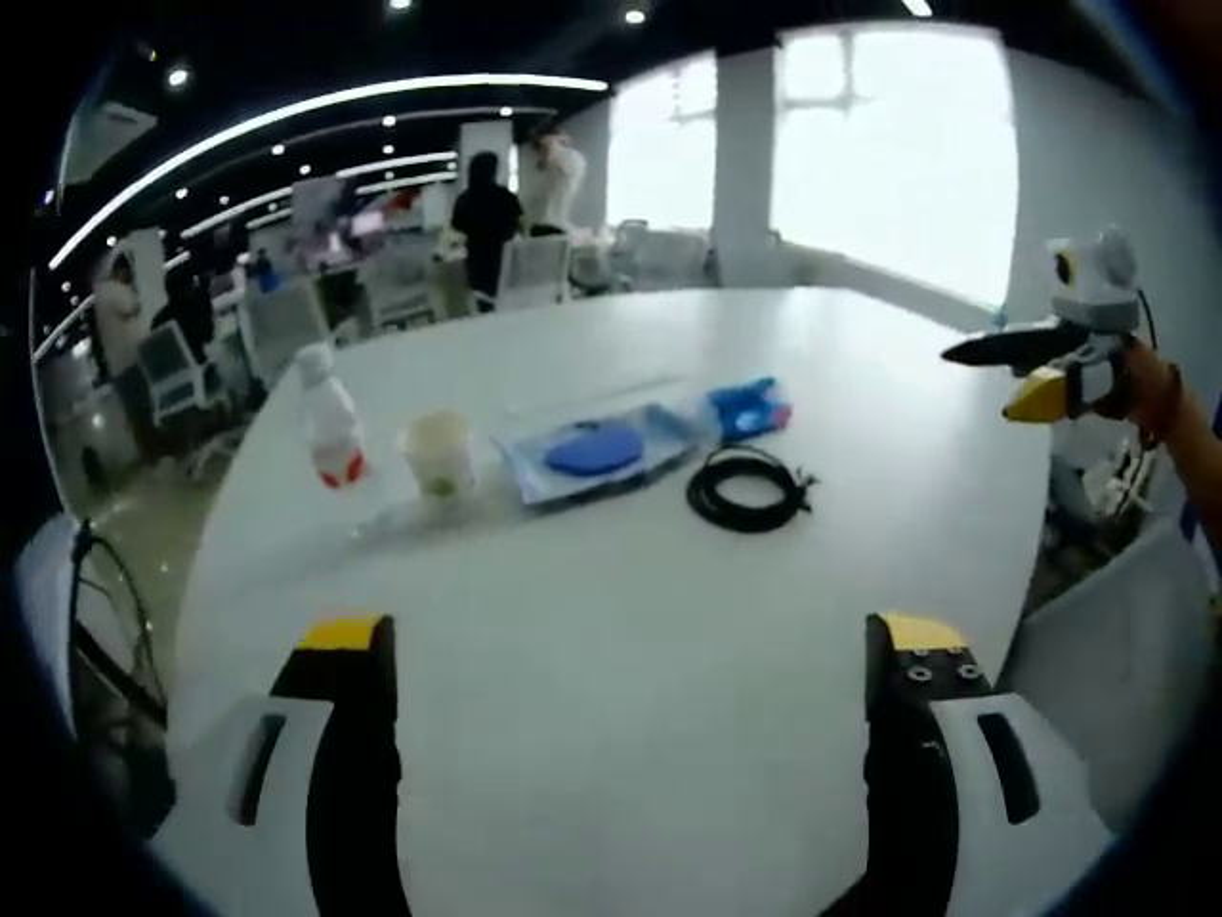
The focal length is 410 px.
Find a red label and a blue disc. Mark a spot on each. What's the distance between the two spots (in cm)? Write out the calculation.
Red label: pixel (352, 467), depth ≈ 27.0 cm
Blue disc: pixel (592, 453), depth ≈ 41.2 cm
Offset in the image plane ≈ 18.5 cm
Depth offset = 41.2 − 27.0 = 14.2 cm
Distance = √(offset in the image plane² + depth offset²) = √(18.5² + 14.2²) = 23.3 cm
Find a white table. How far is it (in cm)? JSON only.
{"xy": [573, 593], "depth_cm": 28.0}
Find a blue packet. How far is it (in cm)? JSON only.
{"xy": [749, 407], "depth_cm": 48.1}
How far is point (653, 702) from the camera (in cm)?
20.9
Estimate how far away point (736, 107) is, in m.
2.196
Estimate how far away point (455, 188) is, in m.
4.429
